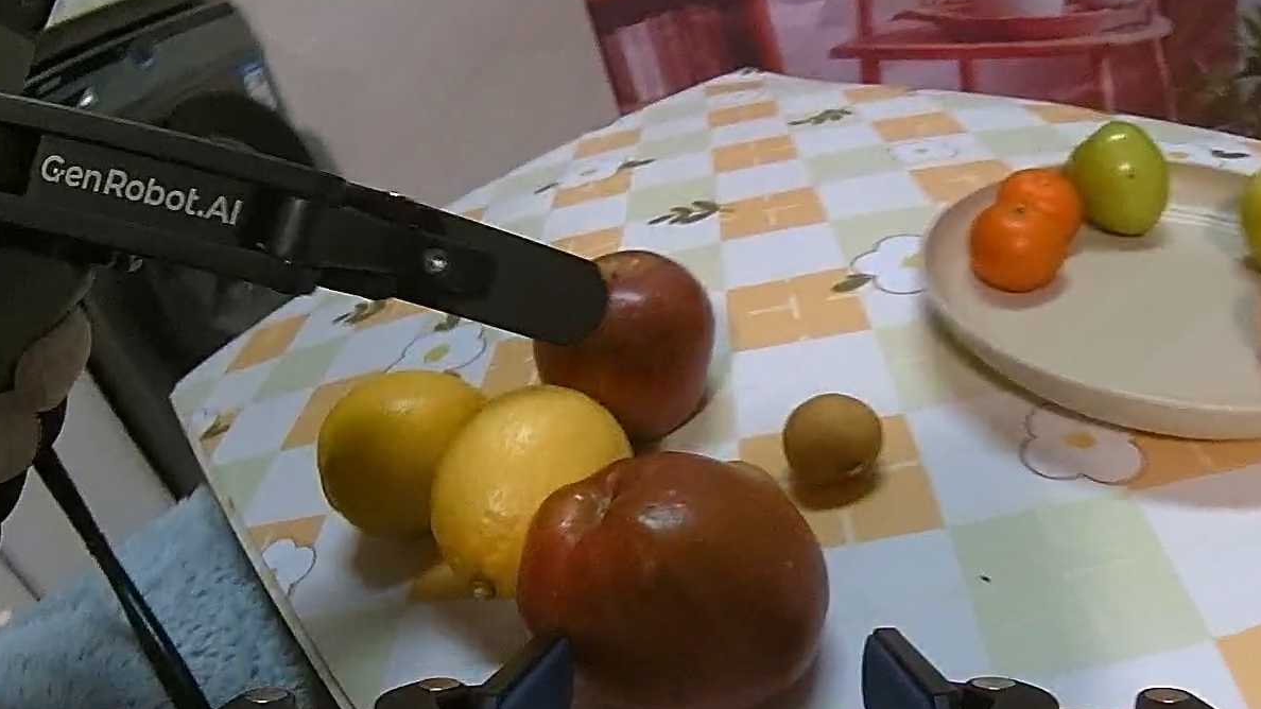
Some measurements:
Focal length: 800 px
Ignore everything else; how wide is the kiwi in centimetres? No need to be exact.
About 3 centimetres.
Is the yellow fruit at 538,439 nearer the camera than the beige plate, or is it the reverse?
The yellow fruit.
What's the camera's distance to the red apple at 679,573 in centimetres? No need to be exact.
About 13 centimetres.
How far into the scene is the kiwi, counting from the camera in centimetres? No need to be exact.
About 22 centimetres.
